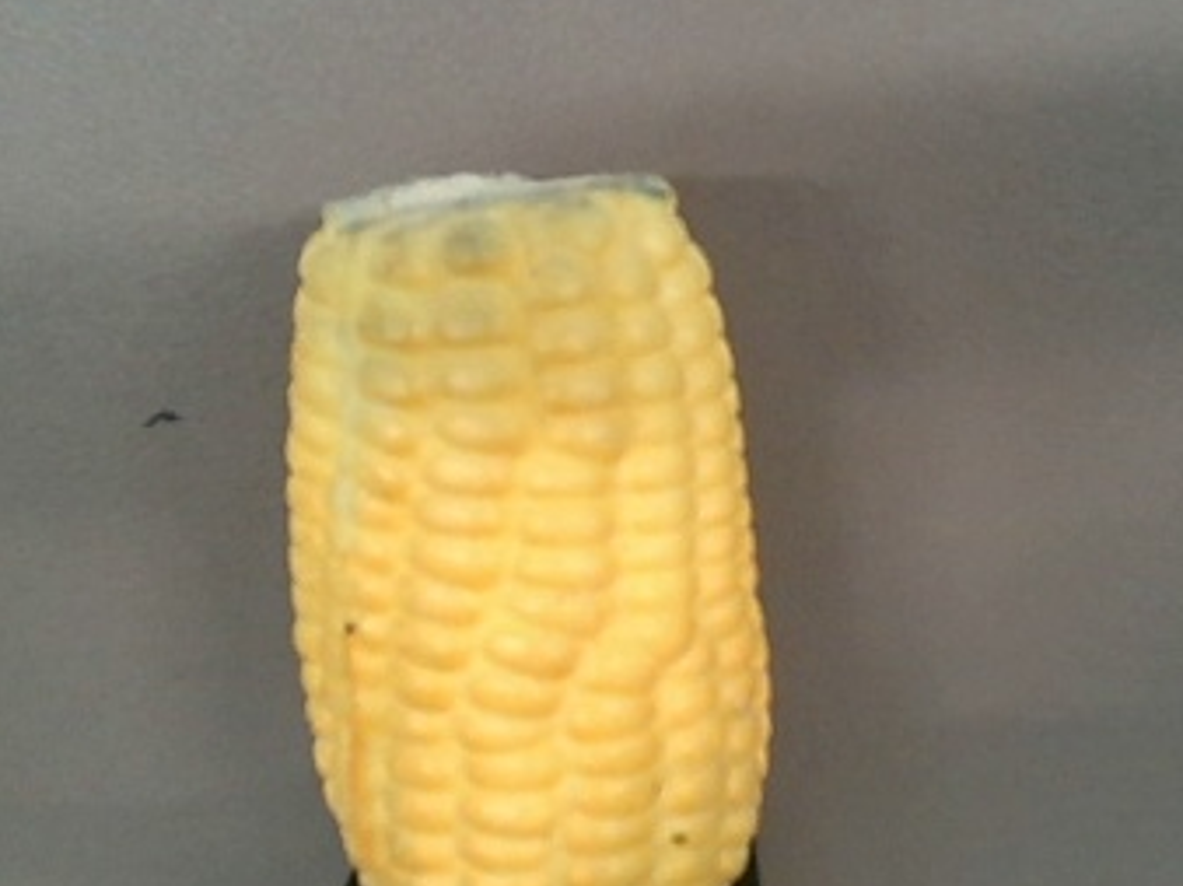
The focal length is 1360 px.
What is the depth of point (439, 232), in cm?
11.6
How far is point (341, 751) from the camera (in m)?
0.128
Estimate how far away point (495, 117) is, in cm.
14.8
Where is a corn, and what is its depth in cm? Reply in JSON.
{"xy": [530, 642], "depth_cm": 11.9}
